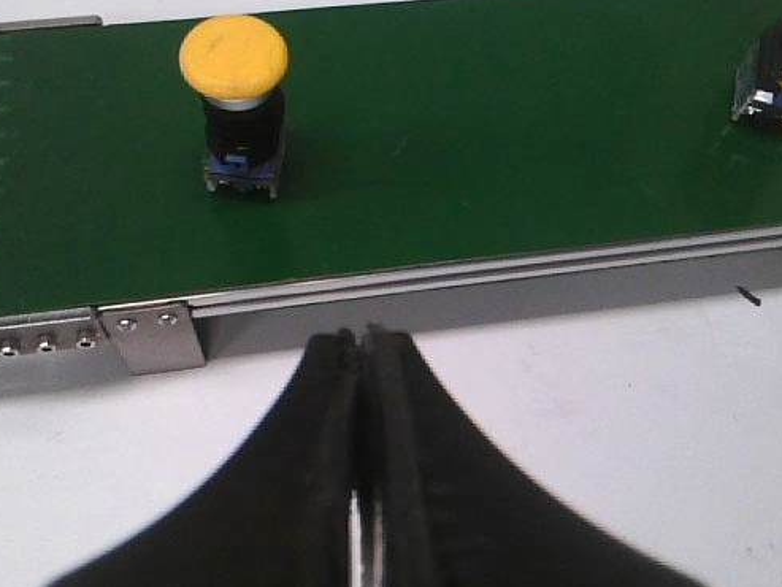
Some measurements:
how wide the yellow button @ [235, 57] is?
Close to 0.038 m.
What's the distance from my viewpoint to the yellow button @ [235, 57]?
Looks like 0.280 m.
